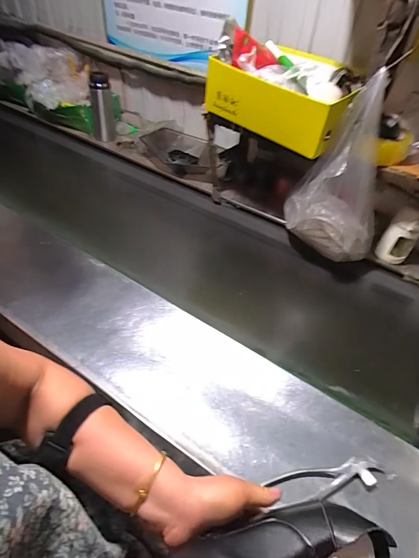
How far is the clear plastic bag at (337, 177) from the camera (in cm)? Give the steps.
Opposite edges: (378, 69), (360, 260)
True size ≈ 43.8 cm
Size in the image = √((378 − 360)² + (260 − 69)²) = 192 px
Focal length ≈ 340 px
Depth = focal length × true size / size in the image = 340 × 43.8 / 192 = 77.6 cm
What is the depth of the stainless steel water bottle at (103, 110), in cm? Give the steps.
Opposite edges: (99, 71), (106, 142)
True size ≈ 25.8 cm
Size in the image = √((106 − 99)² + (142 − 71)²) = 71 px
Depth = focal length × true size / size in the image = 340 × 25.8 / 71 = 123.5 cm
